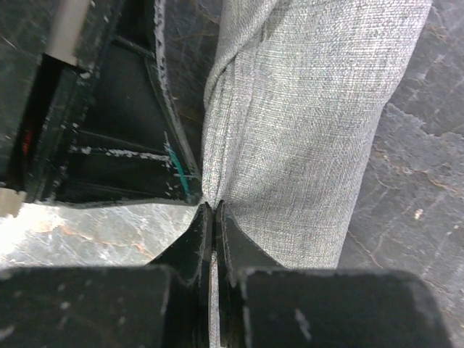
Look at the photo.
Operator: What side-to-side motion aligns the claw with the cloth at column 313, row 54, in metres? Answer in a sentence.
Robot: Measured sideways from the fingers, the position of the cloth at column 313, row 54 is 0.047 metres to the right.
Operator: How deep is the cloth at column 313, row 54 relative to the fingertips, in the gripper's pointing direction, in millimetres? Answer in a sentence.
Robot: The gripper's remaining advance to be level with the cloth at column 313, row 54 is 56 millimetres.
